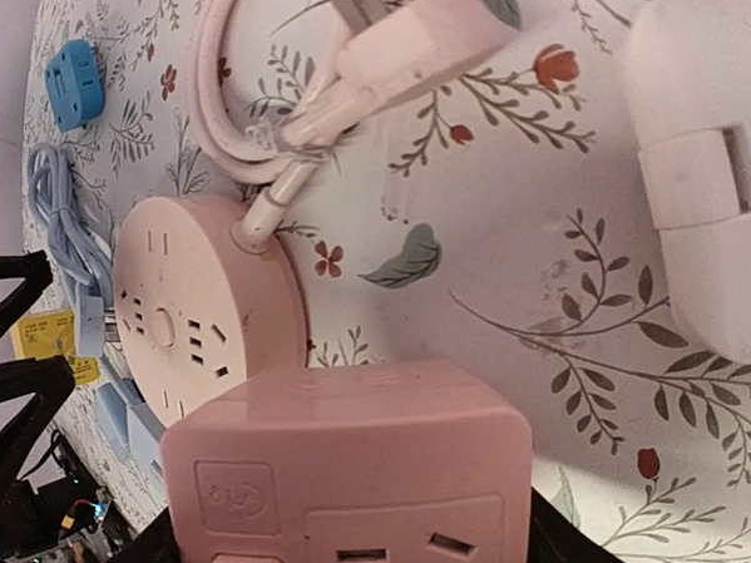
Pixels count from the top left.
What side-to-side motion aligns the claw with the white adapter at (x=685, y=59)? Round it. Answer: right by 5 cm
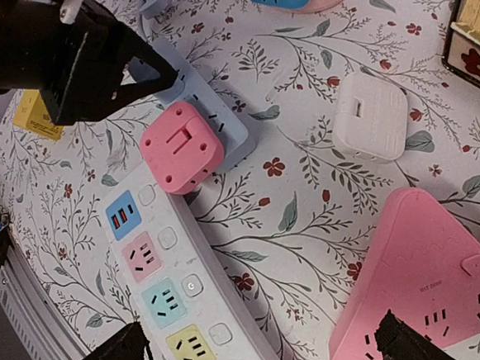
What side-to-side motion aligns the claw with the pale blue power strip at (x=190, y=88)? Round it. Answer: left by 6 cm
